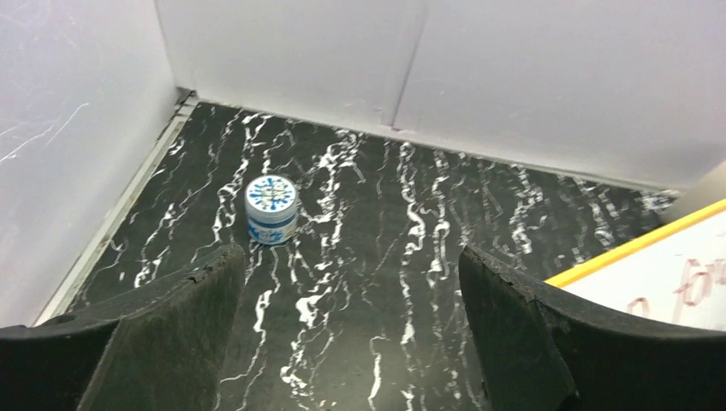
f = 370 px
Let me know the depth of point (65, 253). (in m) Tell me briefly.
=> The range from the camera to point (65, 253) is 0.438 metres.
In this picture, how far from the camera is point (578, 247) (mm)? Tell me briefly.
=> In this image, the depth of point (578, 247) is roughly 579 millimetres.
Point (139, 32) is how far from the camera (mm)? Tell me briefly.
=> Relative to the camera, point (139, 32) sits at a depth of 522 millimetres.
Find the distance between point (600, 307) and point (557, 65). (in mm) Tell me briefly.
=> As the crow flies, point (600, 307) to point (557, 65) is 605 millimetres.
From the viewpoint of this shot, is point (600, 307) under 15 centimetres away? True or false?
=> true
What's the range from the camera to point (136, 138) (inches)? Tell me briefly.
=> Relative to the camera, point (136, 138) sits at a depth of 21.9 inches.
